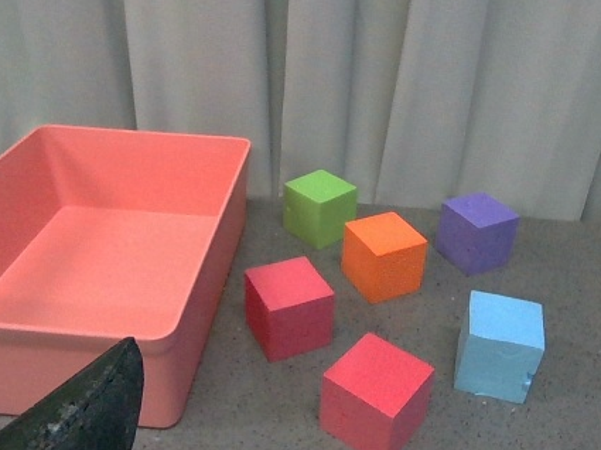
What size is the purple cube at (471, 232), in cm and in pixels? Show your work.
True span ≈ 8.2 cm
Endpoints: (438, 227), (513, 240)
Apparent span = √((513 − 438)² + (240 − 227)²) = 76 px
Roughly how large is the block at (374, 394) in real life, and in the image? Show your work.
True span ≈ 8.0 cm
Endpoints: (343, 442), (403, 351)
Apparent span = √((403 − 343)² + (442 − 351)²) = 109 px
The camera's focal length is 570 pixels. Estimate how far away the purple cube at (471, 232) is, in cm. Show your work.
Distance from the camera = focal length × true span / apparent span = 570 × 8.2 / 76 = 61.5 cm
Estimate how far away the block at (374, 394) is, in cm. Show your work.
Distance from the camera = focal length × true span / apparent span = 570 × 8.0 / 109 = 41.8 cm
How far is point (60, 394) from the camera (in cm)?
8.1
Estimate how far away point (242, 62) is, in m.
0.640
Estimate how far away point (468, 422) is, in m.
0.443
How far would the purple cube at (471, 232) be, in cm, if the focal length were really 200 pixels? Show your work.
Distance from the camera = focal length × true span / apparent span = 200 × 8.2 / 76 = 21.6 cm
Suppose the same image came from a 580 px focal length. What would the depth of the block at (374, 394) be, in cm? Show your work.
Distance from the camera = focal length × true span / apparent span = 580 × 8.0 / 109 = 42.6 cm
